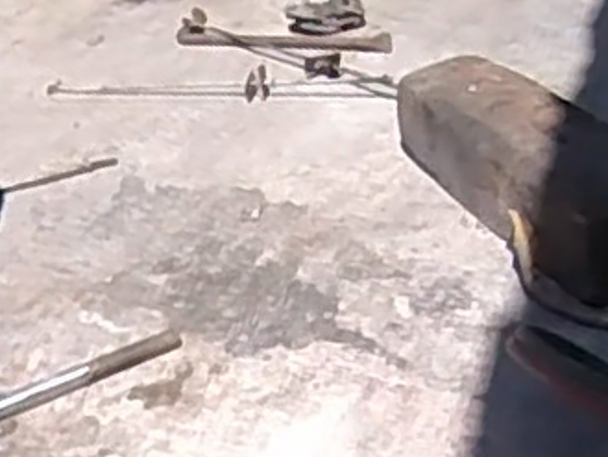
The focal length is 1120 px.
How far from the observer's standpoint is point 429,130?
1.315 m

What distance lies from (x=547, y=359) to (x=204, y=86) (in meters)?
0.998

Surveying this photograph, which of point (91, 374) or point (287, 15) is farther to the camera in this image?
point (287, 15)

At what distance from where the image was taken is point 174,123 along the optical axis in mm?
1603

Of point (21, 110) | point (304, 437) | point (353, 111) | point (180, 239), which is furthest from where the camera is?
point (21, 110)

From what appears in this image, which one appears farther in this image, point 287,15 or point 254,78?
point 287,15

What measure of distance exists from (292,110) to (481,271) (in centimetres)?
48.5

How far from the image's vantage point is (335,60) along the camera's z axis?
1.668 metres

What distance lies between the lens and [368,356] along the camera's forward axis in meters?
1.088

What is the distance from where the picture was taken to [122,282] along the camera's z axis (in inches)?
49.12

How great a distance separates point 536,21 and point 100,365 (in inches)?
37.00

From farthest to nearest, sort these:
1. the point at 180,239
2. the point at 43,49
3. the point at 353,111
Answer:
the point at 43,49, the point at 353,111, the point at 180,239

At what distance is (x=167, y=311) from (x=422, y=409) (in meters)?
0.319

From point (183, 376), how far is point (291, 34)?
2.667 feet

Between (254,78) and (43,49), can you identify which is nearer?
(254,78)

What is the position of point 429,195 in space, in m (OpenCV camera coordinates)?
(0.149, -0.039, 1.328)

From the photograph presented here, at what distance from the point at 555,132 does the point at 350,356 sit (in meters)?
0.322

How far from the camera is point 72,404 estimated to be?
108.3cm

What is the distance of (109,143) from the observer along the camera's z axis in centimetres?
154.6

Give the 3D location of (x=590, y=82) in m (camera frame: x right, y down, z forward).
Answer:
(0.392, -0.200, 1.520)

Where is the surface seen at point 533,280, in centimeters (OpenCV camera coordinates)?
(22.8, 5.2, 111.8)

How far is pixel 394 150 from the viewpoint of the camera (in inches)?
56.31

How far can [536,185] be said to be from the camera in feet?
3.621
